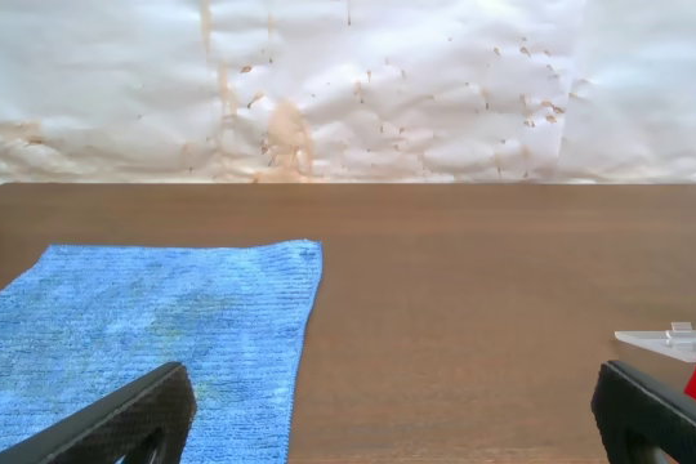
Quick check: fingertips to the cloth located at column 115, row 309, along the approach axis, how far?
212 millimeters
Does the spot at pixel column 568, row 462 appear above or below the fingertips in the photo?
below
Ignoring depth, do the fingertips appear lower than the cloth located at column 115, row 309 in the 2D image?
yes
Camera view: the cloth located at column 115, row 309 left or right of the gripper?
left
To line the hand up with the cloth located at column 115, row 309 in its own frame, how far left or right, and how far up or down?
251 millimeters to the left, 151 millimeters down
